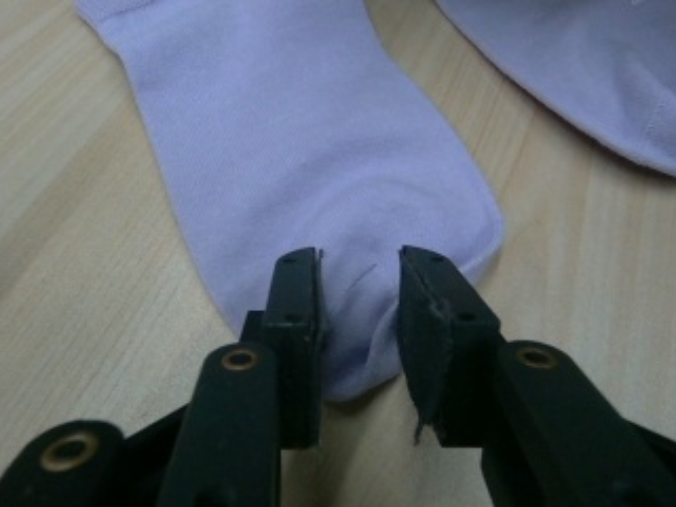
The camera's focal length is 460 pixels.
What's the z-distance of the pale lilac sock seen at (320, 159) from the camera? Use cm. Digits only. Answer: 12.0
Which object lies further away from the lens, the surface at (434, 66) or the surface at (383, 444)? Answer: surface at (434, 66)
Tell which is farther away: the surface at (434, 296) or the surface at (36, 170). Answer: surface at (36, 170)
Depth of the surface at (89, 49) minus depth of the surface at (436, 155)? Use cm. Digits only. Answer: 2.3
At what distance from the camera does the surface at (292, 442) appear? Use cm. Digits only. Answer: 7.3
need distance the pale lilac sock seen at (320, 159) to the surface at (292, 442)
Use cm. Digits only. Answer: 7.2
